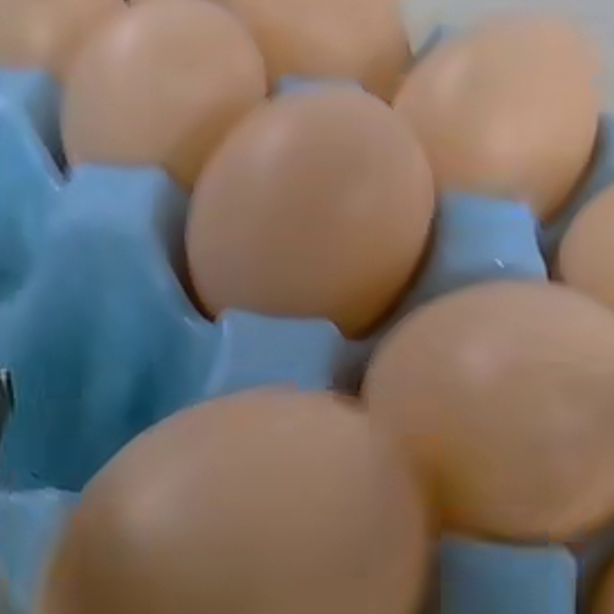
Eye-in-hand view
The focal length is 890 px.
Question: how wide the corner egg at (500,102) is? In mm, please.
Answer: 38 millimeters

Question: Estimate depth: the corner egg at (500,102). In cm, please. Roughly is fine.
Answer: 17 centimeters

